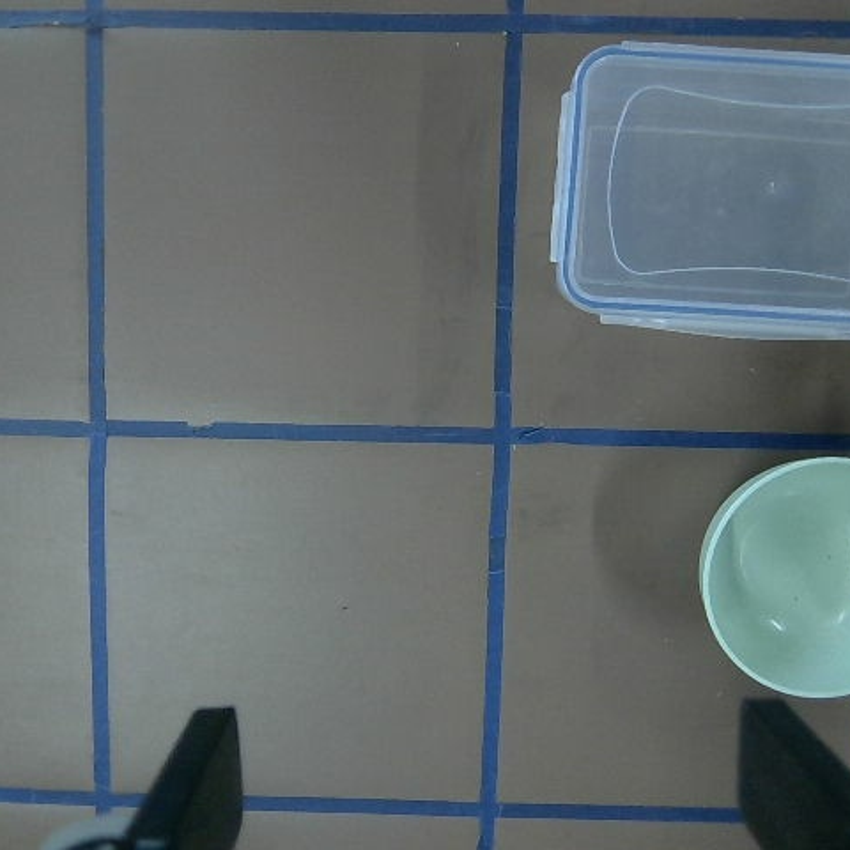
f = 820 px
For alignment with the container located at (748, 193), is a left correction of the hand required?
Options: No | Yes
No

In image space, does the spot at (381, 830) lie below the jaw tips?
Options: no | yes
yes

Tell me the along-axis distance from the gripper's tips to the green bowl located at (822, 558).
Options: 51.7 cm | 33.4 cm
33.4 cm

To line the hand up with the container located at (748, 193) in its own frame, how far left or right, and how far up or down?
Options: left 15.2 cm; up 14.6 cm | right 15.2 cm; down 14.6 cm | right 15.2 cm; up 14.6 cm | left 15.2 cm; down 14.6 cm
right 15.2 cm; up 14.6 cm

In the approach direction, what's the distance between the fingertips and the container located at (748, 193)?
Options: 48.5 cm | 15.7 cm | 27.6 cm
27.6 cm

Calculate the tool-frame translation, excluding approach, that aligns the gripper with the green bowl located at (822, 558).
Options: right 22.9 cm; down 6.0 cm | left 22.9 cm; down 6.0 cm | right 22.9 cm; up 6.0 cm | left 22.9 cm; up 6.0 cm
right 22.9 cm; down 6.0 cm

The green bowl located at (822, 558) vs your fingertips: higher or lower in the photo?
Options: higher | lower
higher

